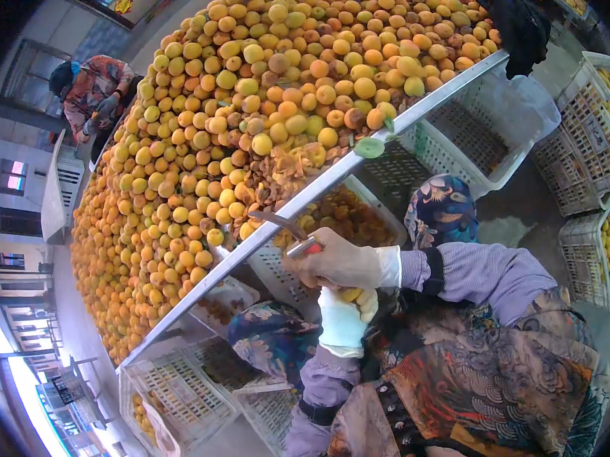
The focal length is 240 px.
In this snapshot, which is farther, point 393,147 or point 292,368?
point 393,147

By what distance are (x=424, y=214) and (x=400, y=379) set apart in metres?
0.250

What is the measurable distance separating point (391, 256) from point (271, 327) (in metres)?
0.279

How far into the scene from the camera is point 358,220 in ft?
2.203

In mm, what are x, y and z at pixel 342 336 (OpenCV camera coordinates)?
(52, 150, 299)

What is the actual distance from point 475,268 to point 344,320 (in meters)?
0.192

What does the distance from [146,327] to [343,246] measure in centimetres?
67.7

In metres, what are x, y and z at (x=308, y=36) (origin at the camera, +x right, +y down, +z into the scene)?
(0.002, -0.426, 0.388)

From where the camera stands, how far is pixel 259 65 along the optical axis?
0.403 meters

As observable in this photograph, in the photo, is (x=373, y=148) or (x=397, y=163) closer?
(x=373, y=148)

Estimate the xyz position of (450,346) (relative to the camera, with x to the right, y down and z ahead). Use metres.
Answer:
(0.187, 0.152, 0.231)

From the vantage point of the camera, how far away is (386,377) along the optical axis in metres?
0.265

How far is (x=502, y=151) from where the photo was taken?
607 mm

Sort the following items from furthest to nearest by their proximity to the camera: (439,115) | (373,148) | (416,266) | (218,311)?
(218,311), (439,115), (373,148), (416,266)

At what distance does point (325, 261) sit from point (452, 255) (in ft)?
0.534

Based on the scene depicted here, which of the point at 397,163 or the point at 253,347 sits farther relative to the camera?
the point at 397,163

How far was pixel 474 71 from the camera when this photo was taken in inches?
11.51

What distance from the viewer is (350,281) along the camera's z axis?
0.856ft

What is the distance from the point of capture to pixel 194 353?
785 mm

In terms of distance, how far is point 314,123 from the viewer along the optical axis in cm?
41.6

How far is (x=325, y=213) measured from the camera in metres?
0.737

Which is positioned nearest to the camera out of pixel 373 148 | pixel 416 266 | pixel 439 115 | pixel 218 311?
pixel 416 266

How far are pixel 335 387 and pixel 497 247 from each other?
0.966 feet
